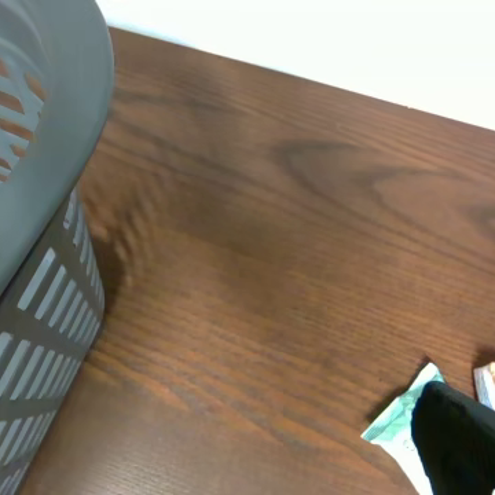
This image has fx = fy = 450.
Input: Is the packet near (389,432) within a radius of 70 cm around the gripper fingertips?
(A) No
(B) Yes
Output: B
